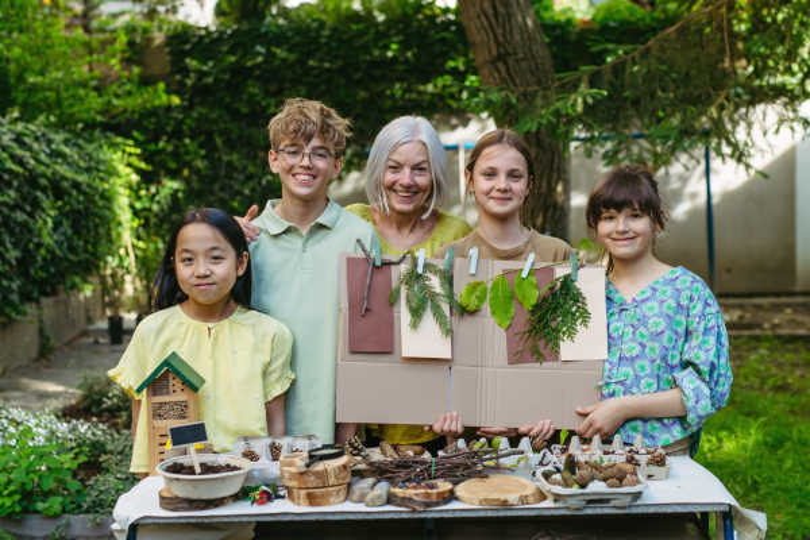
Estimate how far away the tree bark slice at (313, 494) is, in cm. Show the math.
Endpoints: (287, 497), (347, 494)
True span: about 15.2 cm
Span in pixels = sqrt((347 - 287)^2 + (497 - 494)^2) = 60 px
Focal length: about 670 px
Depth = focal length * true span / span in pixels = 670 * 15.2 / 60 = 169.7 cm
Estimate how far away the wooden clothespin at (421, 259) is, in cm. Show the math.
Endpoints: (421, 248), (419, 274)
True span: about 7.7 cm
Span in pixels = sqrt((421 - 419)^2 + (274 - 248)^2) = 26 px
Depth = focal length * true span / span in pixels = 670 * 7.7 / 26 = 198.4 cm
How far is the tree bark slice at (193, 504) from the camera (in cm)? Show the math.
Endpoints: (158, 492), (235, 499)
True span: about 19.3 cm
Span in pixels = sqrt((235 - 158)^2 + (499 - 492)^2) = 77 px
Depth = focal length * true span / span in pixels = 670 * 19.3 / 77 = 167.9 cm
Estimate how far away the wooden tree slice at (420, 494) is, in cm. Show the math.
Endpoints: (388, 496), (453, 492)
True span: about 16.5 cm
Span in pixels = sqrt((453 - 388)^2 + (496 - 492)^2) = 65 px
Depth = focal length * true span / span in pixels = 670 * 16.5 / 65 = 170.1 cm
